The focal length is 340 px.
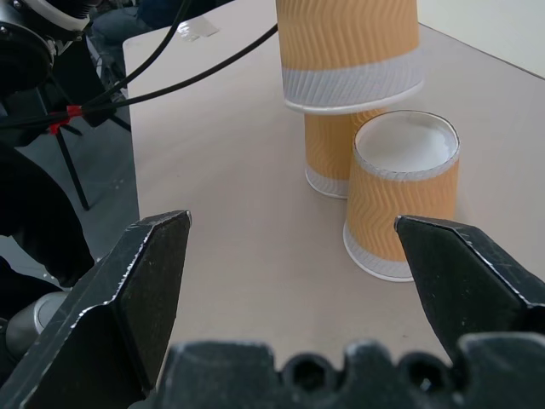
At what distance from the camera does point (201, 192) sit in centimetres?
30.3

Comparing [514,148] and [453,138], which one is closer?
[453,138]

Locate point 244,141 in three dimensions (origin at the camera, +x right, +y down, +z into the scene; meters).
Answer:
(-0.024, -0.061, 0.342)

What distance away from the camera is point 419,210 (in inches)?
6.95

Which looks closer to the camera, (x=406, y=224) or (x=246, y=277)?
(x=406, y=224)

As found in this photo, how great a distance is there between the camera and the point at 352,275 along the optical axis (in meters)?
0.219

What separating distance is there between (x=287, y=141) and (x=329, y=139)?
0.320 ft

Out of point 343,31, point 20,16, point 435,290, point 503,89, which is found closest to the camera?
point 435,290

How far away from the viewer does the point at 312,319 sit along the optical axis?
0.206 meters

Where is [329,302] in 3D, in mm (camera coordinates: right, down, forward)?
(39, 63, 211)

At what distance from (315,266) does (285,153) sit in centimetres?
12.5

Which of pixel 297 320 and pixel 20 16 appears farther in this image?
pixel 20 16

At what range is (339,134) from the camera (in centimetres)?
22.9

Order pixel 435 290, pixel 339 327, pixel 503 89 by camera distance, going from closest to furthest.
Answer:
pixel 435 290 < pixel 339 327 < pixel 503 89

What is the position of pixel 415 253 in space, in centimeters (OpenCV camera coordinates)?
(4.0, 1.4, 9.2)

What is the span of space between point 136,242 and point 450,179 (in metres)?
0.156

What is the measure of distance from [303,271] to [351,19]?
0.499 ft

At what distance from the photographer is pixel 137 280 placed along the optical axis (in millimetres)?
62

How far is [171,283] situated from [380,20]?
5.60 inches

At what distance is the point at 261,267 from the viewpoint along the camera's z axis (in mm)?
238

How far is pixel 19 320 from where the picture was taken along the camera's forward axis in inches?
13.94

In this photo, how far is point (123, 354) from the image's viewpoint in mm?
61

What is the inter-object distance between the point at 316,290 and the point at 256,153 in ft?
0.509
